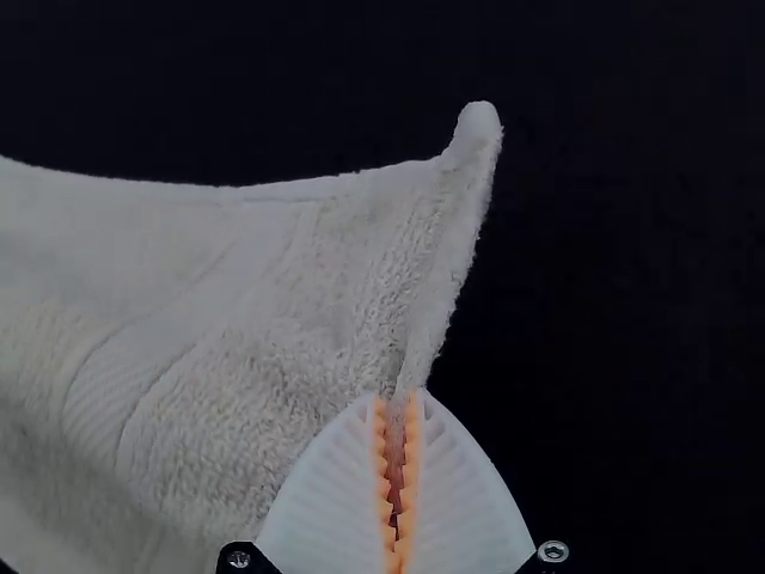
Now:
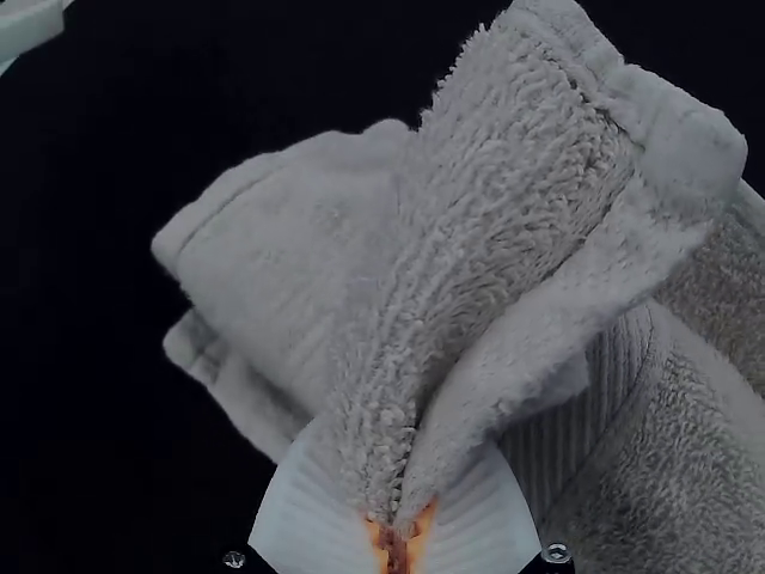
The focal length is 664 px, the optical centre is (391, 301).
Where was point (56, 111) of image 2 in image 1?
out of view
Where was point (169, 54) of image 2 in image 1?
out of view
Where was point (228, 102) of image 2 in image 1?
out of view
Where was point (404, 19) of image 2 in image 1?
out of view
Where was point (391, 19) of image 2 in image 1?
out of view
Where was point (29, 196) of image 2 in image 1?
out of view
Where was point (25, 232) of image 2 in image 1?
out of view
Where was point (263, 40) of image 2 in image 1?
out of view
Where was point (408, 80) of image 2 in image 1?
out of view
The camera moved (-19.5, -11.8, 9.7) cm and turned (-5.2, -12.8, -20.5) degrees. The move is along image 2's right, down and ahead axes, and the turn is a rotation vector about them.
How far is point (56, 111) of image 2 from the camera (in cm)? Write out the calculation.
In image 1: out of view, so can't triangulate
Depth ≈ 32.5 cm
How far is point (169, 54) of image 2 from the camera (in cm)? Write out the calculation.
In image 1: out of view, so can't triangulate
Depth ≈ 31.2 cm
